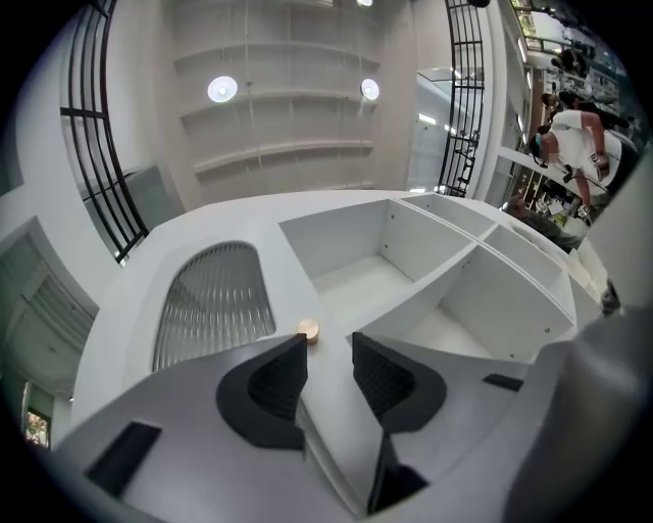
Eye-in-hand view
Input: Tell me which of pixel (340, 299) and pixel (203, 352) is more distant from the lens.
Output: pixel (340, 299)
Input: Find the depth of pixel (388, 154). Answer in feet. Just the number.
Output: 13.7
Input: Which one is more in the foreground, pixel (313, 230) or pixel (459, 181)?
Output: pixel (313, 230)
Input: Does pixel (316, 167) lie beyond 10 feet of the camera? (yes/no)
Output: yes
Input: Depth of pixel (439, 160) from the viewer? Answer in feet. Just the number.
Output: 15.1
